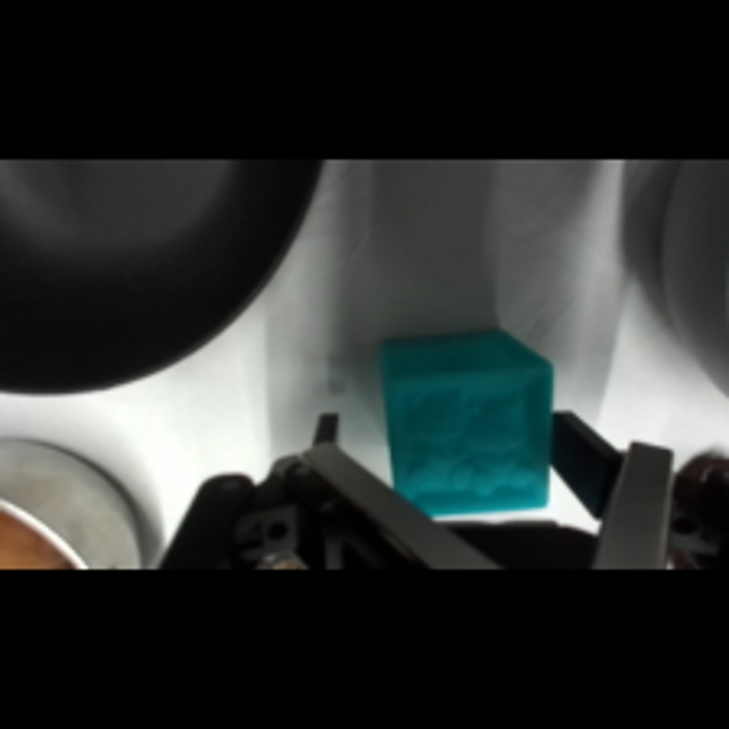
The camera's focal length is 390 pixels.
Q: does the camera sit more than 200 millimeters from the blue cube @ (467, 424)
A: nope
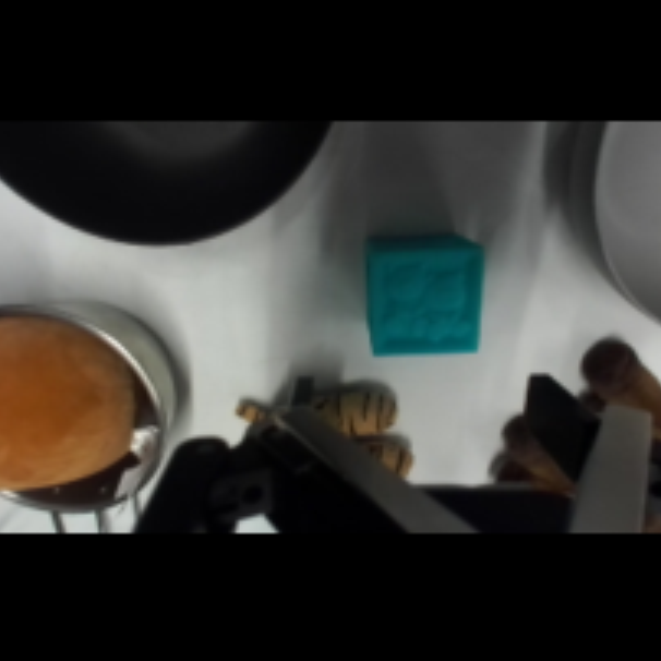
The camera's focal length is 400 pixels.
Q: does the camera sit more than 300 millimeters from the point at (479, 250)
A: nope
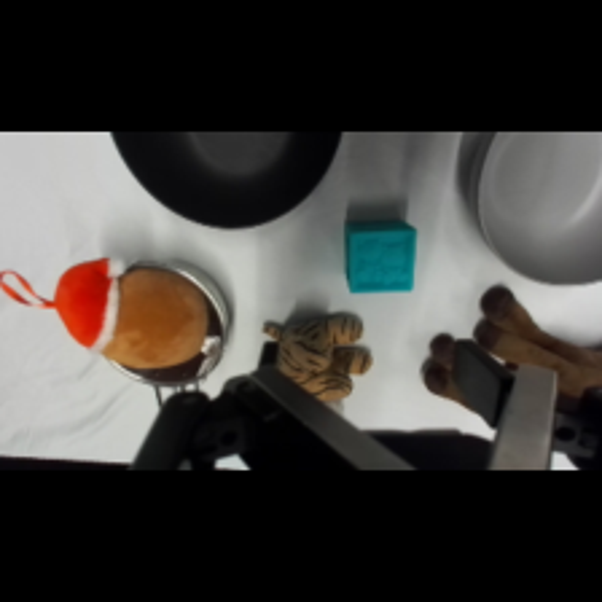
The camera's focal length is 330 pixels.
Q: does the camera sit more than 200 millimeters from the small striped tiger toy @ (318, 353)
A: yep
